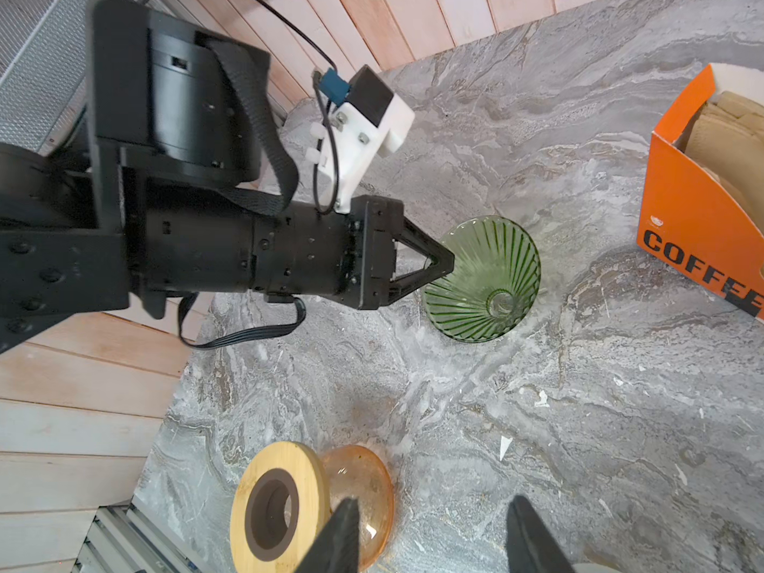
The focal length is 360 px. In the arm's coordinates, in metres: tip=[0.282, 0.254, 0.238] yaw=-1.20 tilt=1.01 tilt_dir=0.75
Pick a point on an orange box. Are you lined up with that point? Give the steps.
Orange box: pixel (699, 232)
Going straight down, the gripper lands at: (577, 499)
Gap right in the picture ≈ 0.112 m
Gap up in the picture ≈ 0.147 m
Picture right, in the arm's axes = (cos(yaw), sin(yaw)) = (cos(-1.20), sin(-1.20)) = (0.362, -0.932)
Picture up, in the arm's axes = (-sin(yaw), cos(yaw)) = (0.932, 0.362)
Move = gap right · picture right + gap up · picture up = 0.112 · (0.362, -0.932) + 0.147 · (0.932, 0.362) = (0.178, -0.051) m
New position = tip + move = (0.282, 0.254) + (0.178, -0.051) = (0.460, 0.203) m
Length of the move = √(0.178² + (-0.051)²) = 0.185 m
Lined up (within 0.02 m)? 0.185 ≥ 0.02, so no
